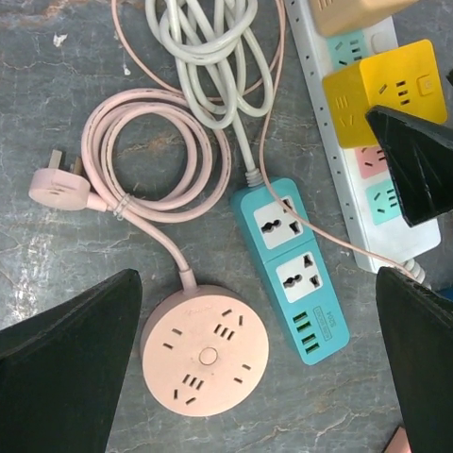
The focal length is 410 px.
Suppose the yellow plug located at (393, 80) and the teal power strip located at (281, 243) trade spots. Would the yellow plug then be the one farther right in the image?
no
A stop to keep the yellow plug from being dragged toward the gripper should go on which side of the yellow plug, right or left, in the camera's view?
left
